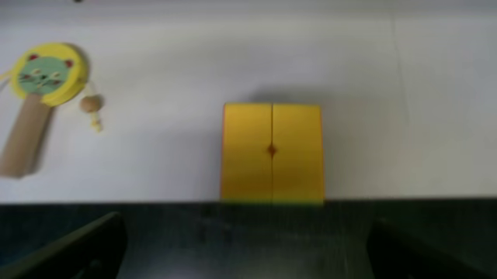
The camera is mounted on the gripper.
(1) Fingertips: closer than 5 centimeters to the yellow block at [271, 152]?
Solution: yes
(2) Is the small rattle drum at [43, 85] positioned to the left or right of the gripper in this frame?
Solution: Hmm, left.
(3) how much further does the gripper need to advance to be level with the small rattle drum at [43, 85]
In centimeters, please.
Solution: 10.7 centimeters in the pointing direction.
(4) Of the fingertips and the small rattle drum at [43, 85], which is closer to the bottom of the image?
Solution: The fingertips are closer to the bottom edge than the small rattle drum at [43, 85].
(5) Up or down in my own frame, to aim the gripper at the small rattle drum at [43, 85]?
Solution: The gripper should go up.
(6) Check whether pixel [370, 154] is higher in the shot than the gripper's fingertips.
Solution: Yes.
